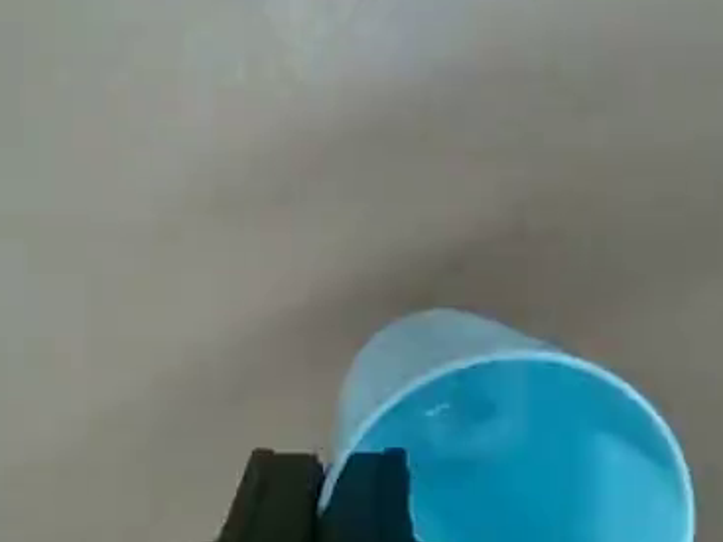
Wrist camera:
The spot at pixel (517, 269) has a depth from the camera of 31.9 centimetres.
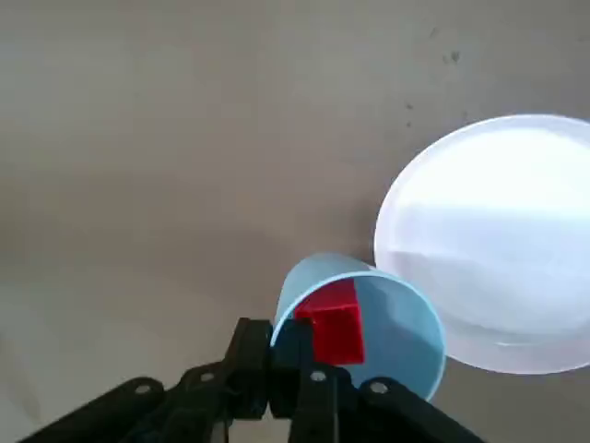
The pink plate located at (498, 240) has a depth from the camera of 24.9 centimetres.
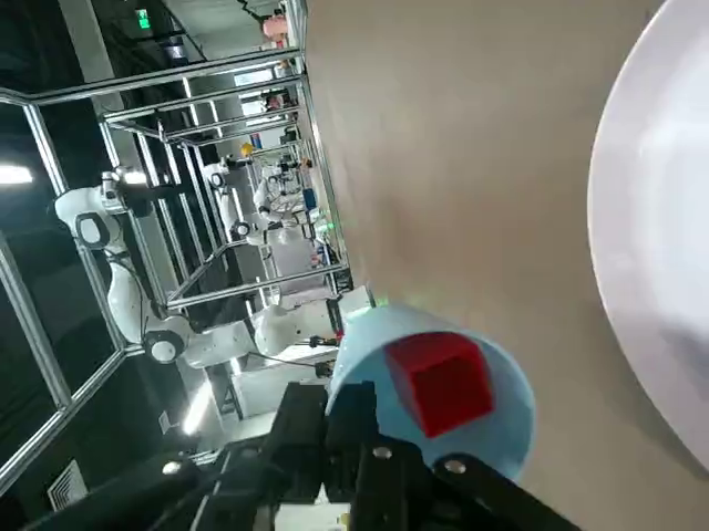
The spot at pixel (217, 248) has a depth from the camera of 539.2 centimetres.
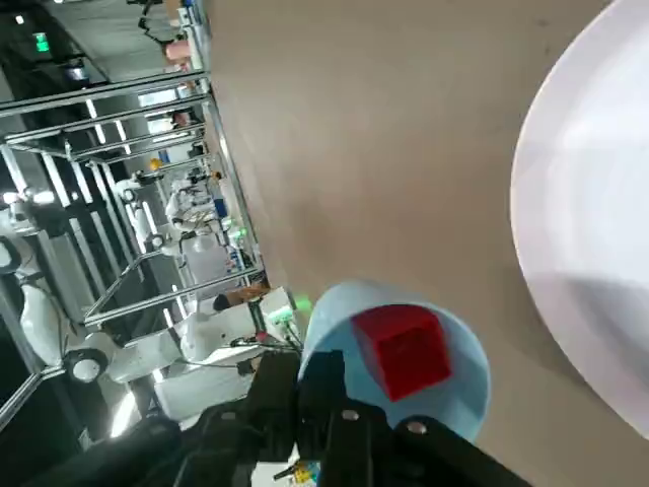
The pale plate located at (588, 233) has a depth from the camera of 18.0 centimetres.
